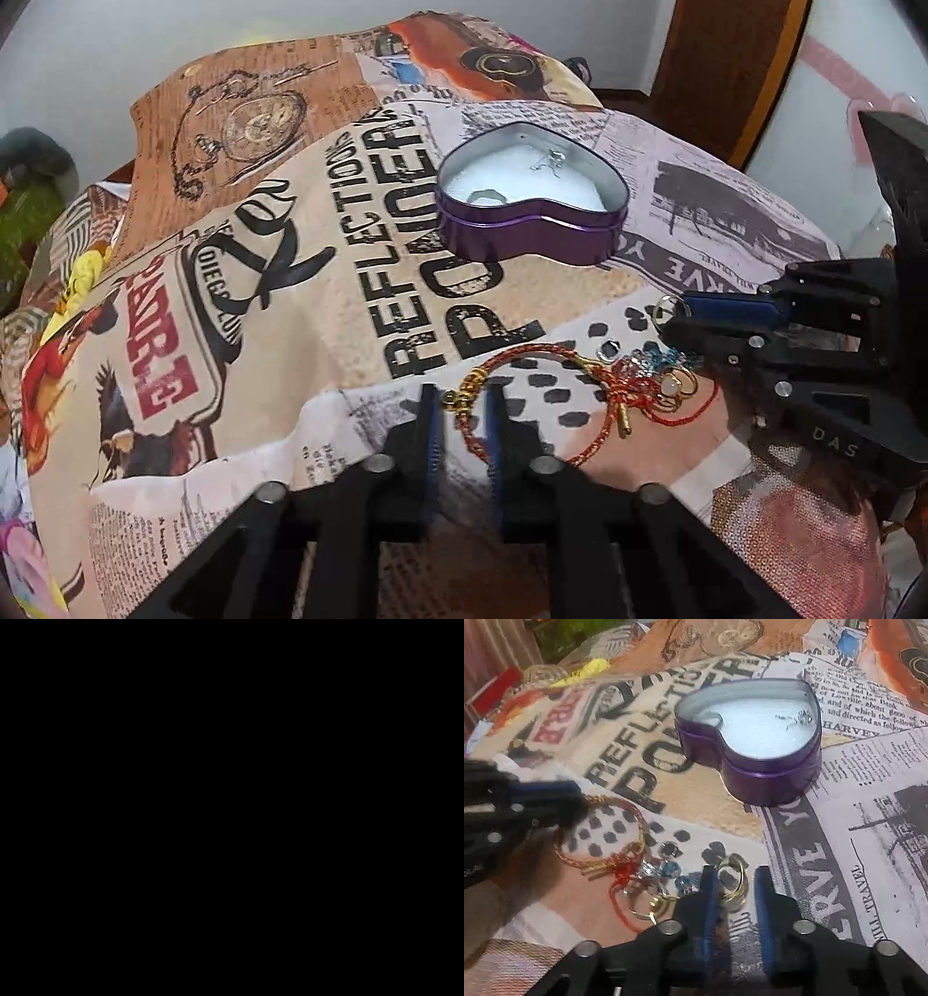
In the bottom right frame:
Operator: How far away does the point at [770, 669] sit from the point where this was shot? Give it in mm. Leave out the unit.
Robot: 232
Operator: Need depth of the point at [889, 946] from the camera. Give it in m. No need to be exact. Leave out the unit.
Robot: 0.06
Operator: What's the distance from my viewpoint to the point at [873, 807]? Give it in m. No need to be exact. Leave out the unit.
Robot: 0.13
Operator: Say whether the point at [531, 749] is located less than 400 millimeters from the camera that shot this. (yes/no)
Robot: yes
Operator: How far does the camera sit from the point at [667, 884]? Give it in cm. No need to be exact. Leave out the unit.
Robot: 13
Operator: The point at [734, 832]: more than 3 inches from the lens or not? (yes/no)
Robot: yes
